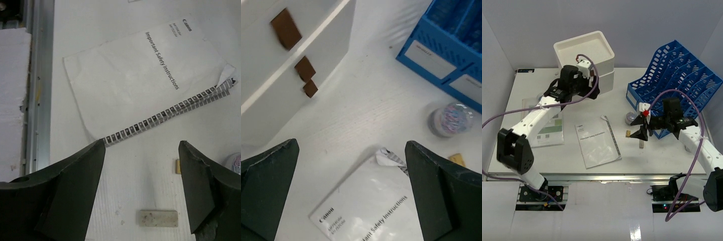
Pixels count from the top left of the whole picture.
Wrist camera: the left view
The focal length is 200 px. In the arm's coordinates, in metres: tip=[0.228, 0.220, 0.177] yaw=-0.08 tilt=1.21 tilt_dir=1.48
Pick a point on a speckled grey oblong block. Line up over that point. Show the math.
Speckled grey oblong block: pixel (159, 218)
Spot straight below the gripper: (141, 167)
Offset right in the picture ≈ 0.027 m
Offset up in the picture ≈ -0.070 m
Picture right, in the arm's axes = (cos(yaw), sin(yaw)) = (cos(-0.08), sin(-0.08)) = (0.997, -0.080)
Picture up, in the arm's axes = (-sin(yaw), cos(yaw)) = (0.080, 0.997)
Move = offset right × picture right + offset up × picture up = 0.027 × (0.997, -0.080) + (-0.070) × (0.080, 0.997) = (0.021, -0.072) m
New position = tip + move = (0.228, 0.220) + (0.021, -0.072) = (0.249, 0.148) m
Length of the move = √(0.021² + (-0.072)²) = 0.075 m
Already lined up (within 0.02 m)? 0.075 ≥ 0.02, so no
